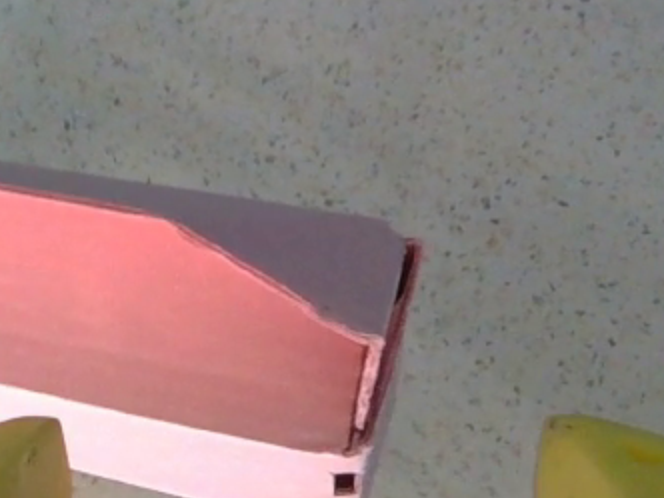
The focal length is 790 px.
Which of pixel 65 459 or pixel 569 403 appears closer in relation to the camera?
pixel 65 459

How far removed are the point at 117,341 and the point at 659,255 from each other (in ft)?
0.72

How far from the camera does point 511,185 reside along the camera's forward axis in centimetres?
30.0

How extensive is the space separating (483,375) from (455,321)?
0.02 meters

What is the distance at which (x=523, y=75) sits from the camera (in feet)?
1.04

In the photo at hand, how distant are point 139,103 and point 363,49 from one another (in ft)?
0.31

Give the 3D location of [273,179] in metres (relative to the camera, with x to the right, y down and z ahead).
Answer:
(-0.023, -0.027, 0.301)

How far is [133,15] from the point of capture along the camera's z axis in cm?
32.8

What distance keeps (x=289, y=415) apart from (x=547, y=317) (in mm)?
173

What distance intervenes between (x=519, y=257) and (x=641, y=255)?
0.04 meters

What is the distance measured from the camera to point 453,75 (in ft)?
1.04

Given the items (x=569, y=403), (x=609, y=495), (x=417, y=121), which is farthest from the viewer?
(x=417, y=121)

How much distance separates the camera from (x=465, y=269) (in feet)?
0.95

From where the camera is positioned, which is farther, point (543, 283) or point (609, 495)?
point (543, 283)

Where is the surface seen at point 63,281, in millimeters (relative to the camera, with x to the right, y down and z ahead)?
(-50, 6, 143)

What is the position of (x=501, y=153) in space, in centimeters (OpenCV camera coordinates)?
(6.5, -3.7, 30.4)

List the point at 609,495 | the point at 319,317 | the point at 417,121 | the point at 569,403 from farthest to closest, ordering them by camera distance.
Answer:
the point at 417,121, the point at 569,403, the point at 319,317, the point at 609,495

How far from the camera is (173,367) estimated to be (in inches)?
5.33

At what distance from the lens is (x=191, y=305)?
13.9 cm

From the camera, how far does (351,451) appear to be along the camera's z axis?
0.421ft

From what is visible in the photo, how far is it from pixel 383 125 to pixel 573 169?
7.4cm

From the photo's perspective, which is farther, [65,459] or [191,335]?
[191,335]

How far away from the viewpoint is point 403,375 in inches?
10.88
